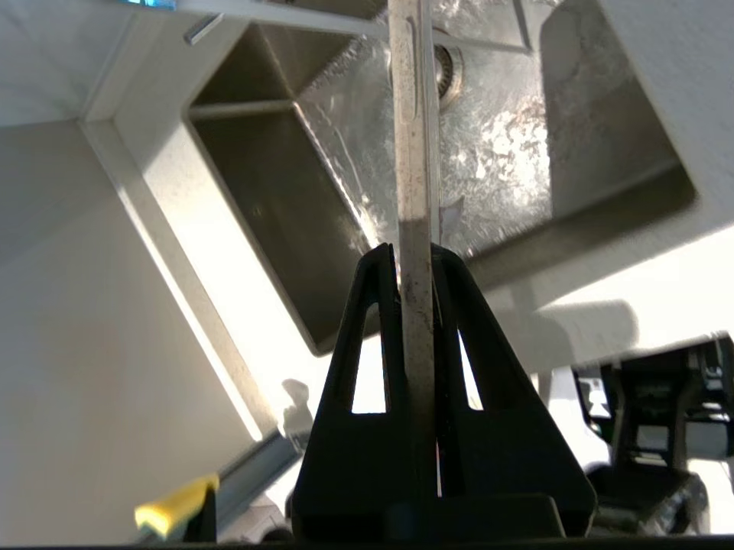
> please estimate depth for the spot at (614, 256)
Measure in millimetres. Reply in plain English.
440 mm.
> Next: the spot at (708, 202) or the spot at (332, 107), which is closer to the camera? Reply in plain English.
The spot at (708, 202) is the nearer one.
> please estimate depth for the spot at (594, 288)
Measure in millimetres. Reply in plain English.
The spot at (594, 288) sits about 455 mm away.
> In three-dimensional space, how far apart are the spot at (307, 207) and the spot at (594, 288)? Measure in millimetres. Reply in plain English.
approx 504 mm
